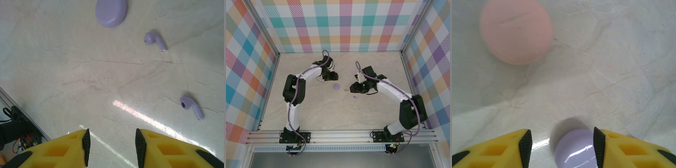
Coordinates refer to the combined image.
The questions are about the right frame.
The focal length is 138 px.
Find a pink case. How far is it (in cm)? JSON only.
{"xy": [516, 31], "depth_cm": 10.9}
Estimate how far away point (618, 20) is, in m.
0.14
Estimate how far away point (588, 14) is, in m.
0.13
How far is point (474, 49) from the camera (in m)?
0.10
